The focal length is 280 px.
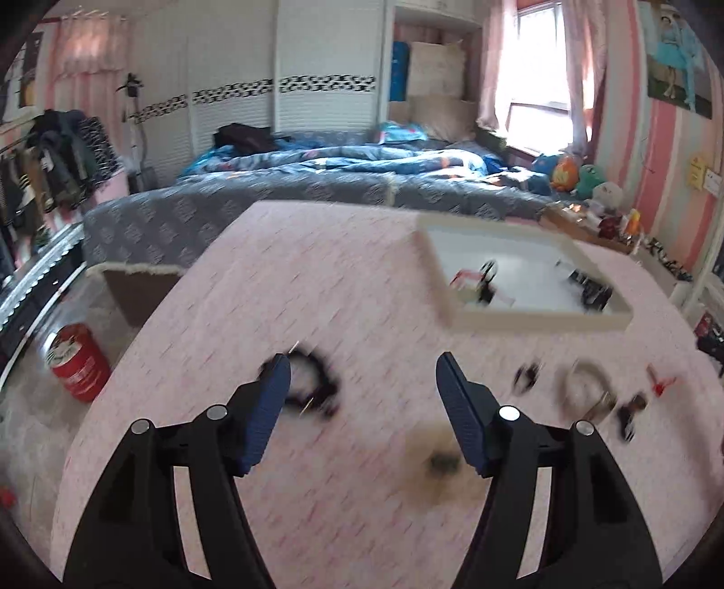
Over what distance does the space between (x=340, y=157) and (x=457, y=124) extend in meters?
1.428

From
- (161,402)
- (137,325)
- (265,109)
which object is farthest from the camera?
(265,109)

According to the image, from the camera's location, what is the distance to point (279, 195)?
0.775m

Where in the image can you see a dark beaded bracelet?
(312, 385)

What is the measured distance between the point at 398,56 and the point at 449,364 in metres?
3.063

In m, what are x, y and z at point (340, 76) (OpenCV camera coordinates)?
(-0.198, -1.963, 2.047)

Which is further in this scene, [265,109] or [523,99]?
[265,109]

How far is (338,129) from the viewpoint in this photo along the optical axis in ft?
7.733

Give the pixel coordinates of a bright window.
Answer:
[543, 77]

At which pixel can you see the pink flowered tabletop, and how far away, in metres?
[344, 290], 0.328 metres

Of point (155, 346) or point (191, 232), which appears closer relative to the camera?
point (155, 346)

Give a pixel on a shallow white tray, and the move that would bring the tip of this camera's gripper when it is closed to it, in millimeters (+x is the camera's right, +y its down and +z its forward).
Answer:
(543, 321), offset (209, 2, 141)

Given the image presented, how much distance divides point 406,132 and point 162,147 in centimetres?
261.1

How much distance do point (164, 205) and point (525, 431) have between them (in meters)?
1.034

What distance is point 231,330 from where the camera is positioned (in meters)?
0.265

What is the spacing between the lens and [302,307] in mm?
300

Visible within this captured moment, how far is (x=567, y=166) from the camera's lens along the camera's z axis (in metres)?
1.130

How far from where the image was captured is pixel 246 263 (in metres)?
0.361

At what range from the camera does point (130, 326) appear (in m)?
1.066

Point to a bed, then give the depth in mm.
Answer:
(317, 181), 797 mm

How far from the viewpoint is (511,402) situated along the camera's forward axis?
214 millimetres

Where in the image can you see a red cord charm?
[463, 275]

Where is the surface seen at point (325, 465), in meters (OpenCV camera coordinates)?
(-0.026, 0.125, 0.169)
